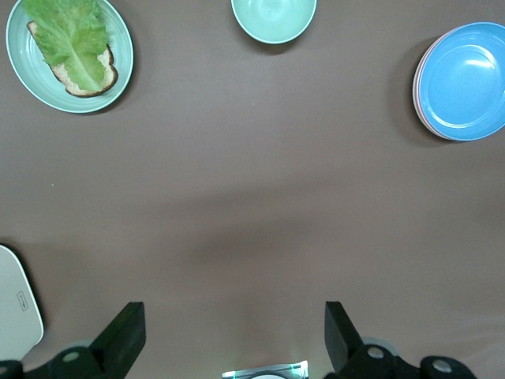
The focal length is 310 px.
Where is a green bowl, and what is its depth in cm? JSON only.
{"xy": [272, 21], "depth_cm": 51.3}
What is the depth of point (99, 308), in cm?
63.1
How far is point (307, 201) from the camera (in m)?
0.602
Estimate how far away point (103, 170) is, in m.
0.568
